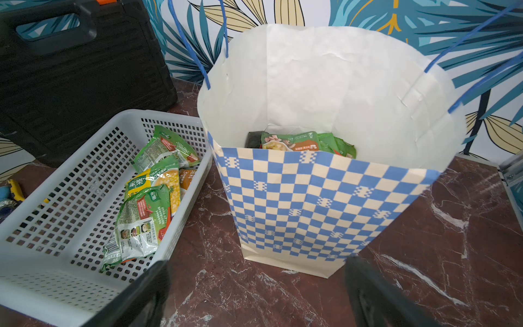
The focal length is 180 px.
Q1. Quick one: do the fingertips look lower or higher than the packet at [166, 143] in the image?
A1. lower

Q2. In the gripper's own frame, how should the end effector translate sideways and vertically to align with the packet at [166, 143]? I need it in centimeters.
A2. left 23.3 centimeters and down 8.3 centimeters

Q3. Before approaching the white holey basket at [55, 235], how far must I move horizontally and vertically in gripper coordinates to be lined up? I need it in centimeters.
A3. left 36.7 centimeters and down 17.3 centimeters

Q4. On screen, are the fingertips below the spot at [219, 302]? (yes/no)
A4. no

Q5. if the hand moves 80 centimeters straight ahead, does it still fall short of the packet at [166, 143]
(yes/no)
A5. no

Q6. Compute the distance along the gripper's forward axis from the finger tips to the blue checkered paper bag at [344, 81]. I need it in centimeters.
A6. 29.7 centimeters

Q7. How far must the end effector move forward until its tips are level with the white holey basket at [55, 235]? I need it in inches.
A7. 6.9 inches

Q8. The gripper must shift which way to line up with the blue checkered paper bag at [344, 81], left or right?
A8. right

